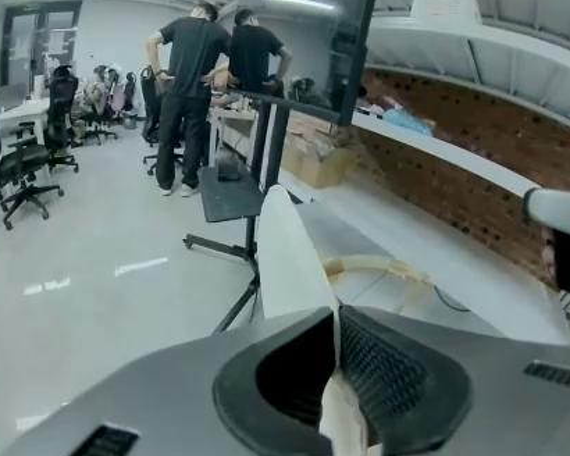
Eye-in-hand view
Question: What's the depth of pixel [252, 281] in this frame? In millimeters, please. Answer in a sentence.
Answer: Pixel [252, 281] appears at a camera distance of 1108 millimeters.

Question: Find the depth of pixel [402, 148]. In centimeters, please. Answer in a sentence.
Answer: The camera sees pixel [402, 148] at a depth of 118.7 centimeters.

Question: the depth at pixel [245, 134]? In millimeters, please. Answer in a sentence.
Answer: Looking through the camera, pixel [245, 134] is about 2857 millimeters away.

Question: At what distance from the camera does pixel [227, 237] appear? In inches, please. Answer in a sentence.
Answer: From the viewpoint of this photo, pixel [227, 237] is 62.7 inches away.

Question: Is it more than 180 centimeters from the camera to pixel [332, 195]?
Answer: No.

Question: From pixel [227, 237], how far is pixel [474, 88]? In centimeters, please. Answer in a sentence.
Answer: The distance from pixel [227, 237] to pixel [474, 88] is 188.2 centimeters.

